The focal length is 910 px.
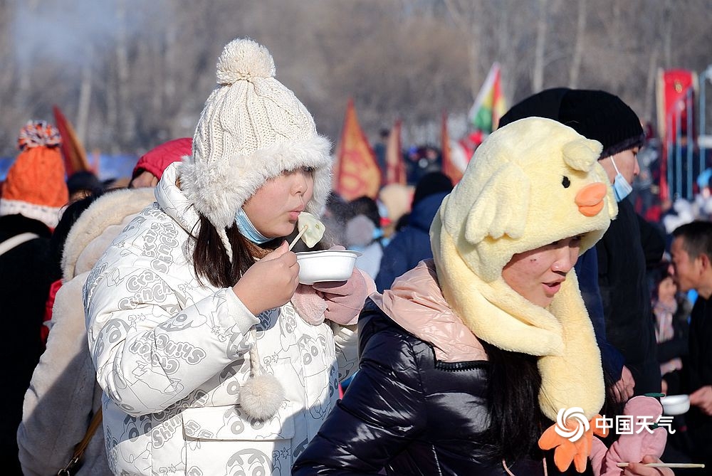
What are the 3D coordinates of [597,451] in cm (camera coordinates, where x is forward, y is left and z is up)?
(248, -66, -58)

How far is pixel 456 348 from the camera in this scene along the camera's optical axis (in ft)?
7.12

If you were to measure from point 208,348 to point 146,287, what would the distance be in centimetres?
28

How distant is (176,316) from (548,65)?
4437cm

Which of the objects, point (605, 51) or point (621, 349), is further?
point (605, 51)

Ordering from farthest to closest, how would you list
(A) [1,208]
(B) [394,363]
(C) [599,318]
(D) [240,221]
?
(A) [1,208], (C) [599,318], (D) [240,221], (B) [394,363]

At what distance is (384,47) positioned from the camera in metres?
53.3

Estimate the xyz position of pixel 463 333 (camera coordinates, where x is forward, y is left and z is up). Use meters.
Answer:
(2.20, -0.26, -0.23)

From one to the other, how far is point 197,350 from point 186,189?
0.55m

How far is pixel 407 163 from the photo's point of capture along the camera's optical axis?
65.7 ft

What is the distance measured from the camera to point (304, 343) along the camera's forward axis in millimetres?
2672

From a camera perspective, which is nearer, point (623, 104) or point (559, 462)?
point (559, 462)

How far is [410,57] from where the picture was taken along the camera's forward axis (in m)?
52.3

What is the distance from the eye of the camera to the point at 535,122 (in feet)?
7.25

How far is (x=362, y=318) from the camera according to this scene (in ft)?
7.82

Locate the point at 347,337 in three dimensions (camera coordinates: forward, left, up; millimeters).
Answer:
(2932, 26, -321)

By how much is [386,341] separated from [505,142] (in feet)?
1.83

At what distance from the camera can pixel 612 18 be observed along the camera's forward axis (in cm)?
4122

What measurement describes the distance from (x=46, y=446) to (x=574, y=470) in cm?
181

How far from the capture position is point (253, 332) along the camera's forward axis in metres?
2.47

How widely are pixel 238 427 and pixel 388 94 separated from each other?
4965 centimetres

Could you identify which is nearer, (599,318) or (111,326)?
(111,326)

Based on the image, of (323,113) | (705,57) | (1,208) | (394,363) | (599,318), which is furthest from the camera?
(323,113)
